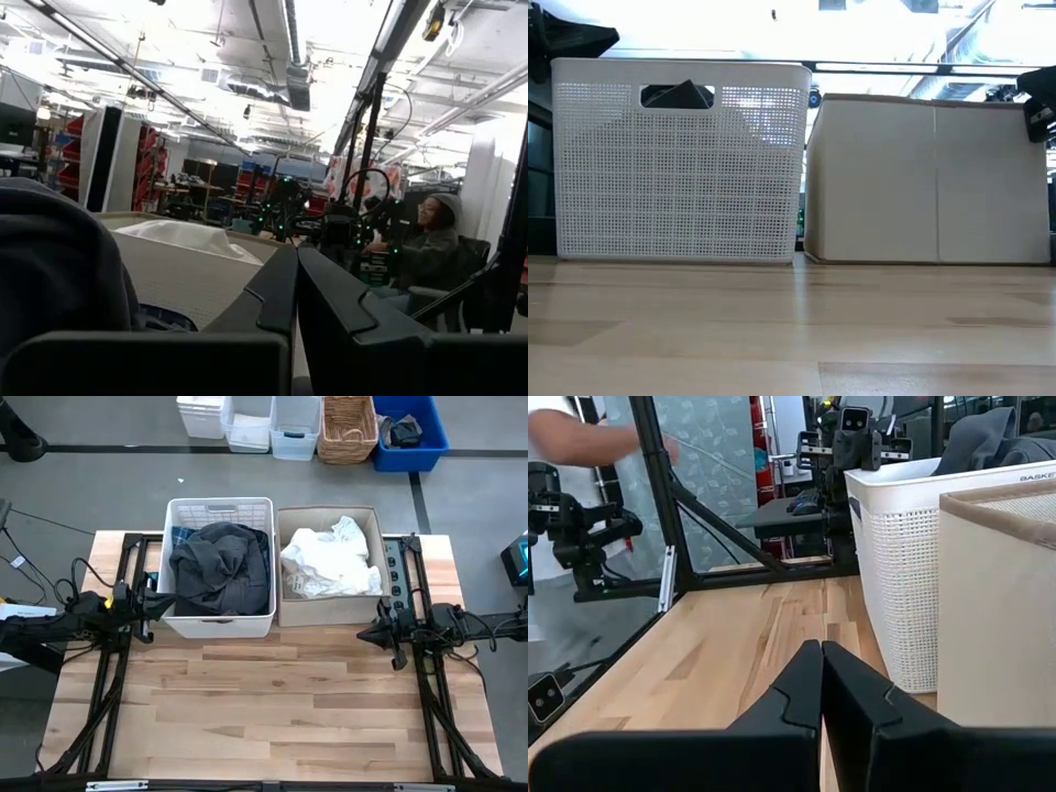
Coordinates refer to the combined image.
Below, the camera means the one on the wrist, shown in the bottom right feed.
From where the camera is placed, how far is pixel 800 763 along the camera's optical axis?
3.4 centimetres

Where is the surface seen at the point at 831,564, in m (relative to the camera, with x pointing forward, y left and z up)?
(0.757, -0.082, 0.061)

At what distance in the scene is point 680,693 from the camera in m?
0.427

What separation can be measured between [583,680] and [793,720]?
506 millimetres

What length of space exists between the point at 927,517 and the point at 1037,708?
0.168 metres

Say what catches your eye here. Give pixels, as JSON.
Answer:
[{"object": "person", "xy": [553, 428]}]

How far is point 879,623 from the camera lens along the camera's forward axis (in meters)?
0.398

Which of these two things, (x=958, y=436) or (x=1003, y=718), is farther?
(x=958, y=436)

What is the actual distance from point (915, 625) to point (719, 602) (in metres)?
0.450

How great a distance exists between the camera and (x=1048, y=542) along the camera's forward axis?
14.3 centimetres

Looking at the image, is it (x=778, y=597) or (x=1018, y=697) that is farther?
(x=778, y=597)

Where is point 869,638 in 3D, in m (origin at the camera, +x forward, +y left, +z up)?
(0.486, -0.105, -0.061)

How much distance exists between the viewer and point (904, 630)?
0.337 m

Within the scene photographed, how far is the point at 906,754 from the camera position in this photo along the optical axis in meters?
0.049

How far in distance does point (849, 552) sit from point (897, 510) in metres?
0.445

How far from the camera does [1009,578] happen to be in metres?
0.176

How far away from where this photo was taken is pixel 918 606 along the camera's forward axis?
324mm

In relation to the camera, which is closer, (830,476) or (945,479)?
(945,479)
